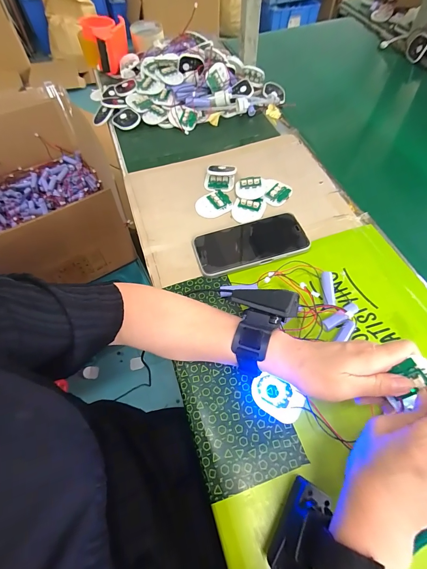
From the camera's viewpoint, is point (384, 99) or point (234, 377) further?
point (384, 99)

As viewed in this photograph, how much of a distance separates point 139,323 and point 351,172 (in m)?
1.066

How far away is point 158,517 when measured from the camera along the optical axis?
34.7 cm

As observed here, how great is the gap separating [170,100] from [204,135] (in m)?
0.113

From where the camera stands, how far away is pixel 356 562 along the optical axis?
199 millimetres

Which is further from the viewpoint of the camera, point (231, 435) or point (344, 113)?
point (344, 113)

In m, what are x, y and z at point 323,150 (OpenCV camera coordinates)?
(0.439, -0.531, 1.170)

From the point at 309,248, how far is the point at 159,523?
395 mm

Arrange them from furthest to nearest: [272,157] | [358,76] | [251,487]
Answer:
1. [358,76]
2. [272,157]
3. [251,487]

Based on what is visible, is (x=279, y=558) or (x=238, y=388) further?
(x=238, y=388)

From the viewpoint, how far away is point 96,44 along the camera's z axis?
68.4 cm

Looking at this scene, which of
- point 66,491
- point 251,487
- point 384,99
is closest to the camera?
point 66,491

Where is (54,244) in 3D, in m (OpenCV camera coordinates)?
(-0.326, -0.081, 0.604)

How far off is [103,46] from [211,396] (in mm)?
802

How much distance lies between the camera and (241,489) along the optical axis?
0.937 ft

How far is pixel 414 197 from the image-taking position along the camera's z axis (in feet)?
2.972

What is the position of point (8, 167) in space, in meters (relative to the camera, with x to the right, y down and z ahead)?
(-0.540, -0.308, 0.777)

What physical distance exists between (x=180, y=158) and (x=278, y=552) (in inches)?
22.38

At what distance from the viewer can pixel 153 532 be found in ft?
1.059

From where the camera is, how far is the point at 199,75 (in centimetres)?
64.3

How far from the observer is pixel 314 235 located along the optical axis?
1.458 ft

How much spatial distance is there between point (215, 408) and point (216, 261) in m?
0.193

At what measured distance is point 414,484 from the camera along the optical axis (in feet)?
0.644
